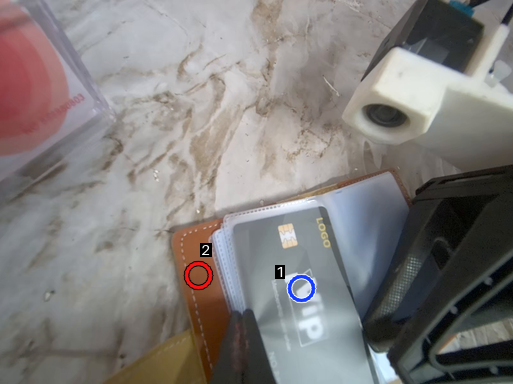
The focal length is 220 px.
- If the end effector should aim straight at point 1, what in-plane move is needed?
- Right 1.2 in, up 0.2 in
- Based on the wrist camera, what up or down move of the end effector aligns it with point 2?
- Up 0.6 in
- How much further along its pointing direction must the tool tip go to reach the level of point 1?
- 0.5 in
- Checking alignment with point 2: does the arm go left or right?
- Left
